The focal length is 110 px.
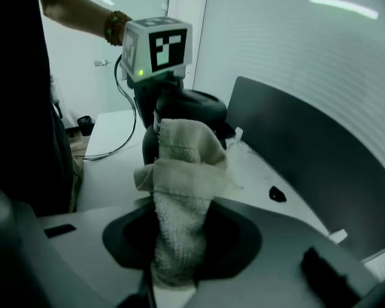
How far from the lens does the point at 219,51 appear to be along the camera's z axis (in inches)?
17.95

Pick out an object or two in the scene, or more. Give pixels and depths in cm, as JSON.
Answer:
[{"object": "kettle", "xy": [185, 109], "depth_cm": 11.5}, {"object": "pale terry cloth", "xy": [180, 195], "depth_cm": 8.6}]

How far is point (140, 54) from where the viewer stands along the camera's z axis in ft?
0.281

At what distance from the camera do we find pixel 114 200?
218mm

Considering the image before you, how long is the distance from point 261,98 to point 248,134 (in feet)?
0.483

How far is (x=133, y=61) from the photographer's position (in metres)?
0.092

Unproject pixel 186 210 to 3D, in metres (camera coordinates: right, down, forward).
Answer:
(-0.004, 0.045, 0.086)

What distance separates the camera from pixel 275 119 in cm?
32.9

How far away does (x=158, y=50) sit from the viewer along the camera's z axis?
92 millimetres

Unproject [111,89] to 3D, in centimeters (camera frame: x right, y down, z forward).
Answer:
(-116.2, -89.7, 122.1)

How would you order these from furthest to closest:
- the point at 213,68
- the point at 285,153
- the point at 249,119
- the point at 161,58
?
the point at 213,68 > the point at 249,119 > the point at 285,153 > the point at 161,58

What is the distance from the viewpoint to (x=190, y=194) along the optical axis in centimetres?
8.6

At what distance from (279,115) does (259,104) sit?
8.3 centimetres

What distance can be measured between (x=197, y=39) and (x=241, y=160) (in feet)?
2.521

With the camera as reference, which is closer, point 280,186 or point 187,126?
point 187,126

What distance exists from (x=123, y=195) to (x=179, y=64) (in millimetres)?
283

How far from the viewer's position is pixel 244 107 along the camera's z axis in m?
0.415

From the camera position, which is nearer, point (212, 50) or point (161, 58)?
point (161, 58)
